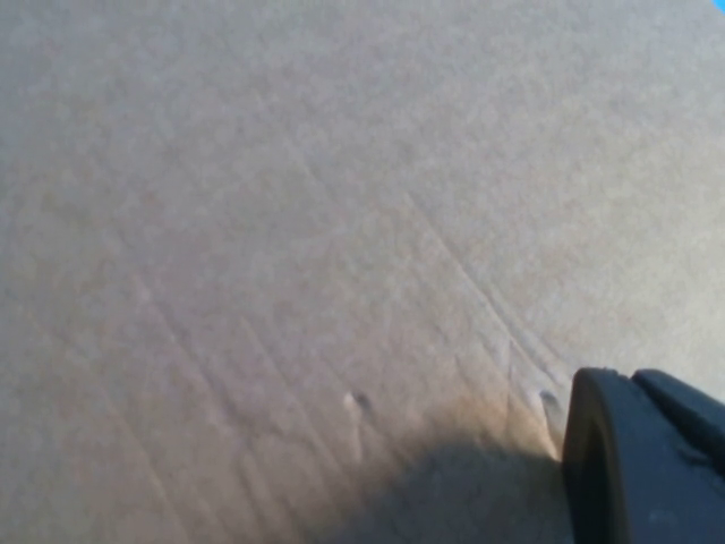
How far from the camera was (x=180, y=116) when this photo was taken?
0.329ft

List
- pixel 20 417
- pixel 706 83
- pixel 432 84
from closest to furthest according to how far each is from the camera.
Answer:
pixel 20 417 < pixel 432 84 < pixel 706 83

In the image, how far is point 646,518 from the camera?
0.205 ft

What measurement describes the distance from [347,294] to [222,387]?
2.2 centimetres

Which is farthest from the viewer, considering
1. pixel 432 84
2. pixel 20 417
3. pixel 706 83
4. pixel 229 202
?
pixel 706 83

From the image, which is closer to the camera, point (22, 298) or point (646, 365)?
point (22, 298)

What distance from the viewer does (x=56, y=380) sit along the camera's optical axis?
75mm

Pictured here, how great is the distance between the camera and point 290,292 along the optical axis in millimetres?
91

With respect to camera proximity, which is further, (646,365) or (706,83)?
(706,83)

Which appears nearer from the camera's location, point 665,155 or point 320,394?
point 320,394

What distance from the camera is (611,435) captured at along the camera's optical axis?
78 mm

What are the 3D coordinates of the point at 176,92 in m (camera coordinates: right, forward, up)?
(-0.028, 0.103, 0.028)

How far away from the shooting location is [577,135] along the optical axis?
0.129m

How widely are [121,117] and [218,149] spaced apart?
0.54 inches

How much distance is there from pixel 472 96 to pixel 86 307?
7.7 cm

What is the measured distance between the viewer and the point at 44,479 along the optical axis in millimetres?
70

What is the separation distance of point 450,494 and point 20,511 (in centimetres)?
4.7

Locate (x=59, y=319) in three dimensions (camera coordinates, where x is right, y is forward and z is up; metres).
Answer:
(-0.035, 0.079, -0.005)

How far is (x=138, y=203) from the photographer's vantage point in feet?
0.297

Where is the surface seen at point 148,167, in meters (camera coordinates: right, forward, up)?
(-0.029, 0.094, 0.015)

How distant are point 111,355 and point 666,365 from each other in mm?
79

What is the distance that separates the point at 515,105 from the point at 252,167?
0.178 feet

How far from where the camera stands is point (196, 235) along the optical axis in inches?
3.56
